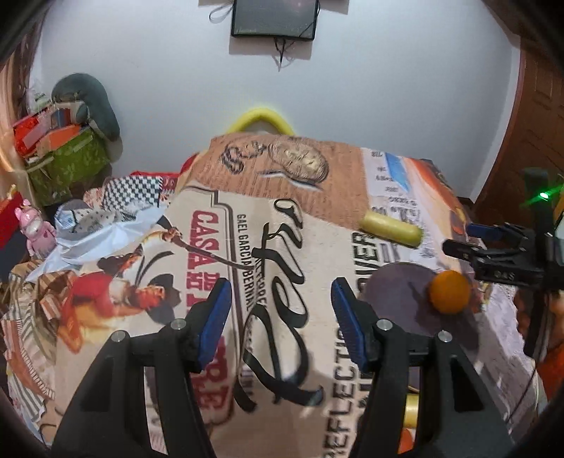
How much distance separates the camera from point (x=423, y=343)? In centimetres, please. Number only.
6.2

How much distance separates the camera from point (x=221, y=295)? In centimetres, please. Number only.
9.9

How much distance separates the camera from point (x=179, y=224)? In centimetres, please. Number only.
26.0

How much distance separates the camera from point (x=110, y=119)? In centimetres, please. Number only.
81.9

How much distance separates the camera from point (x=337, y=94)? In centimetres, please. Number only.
101.1

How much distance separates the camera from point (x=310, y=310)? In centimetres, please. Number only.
22.7

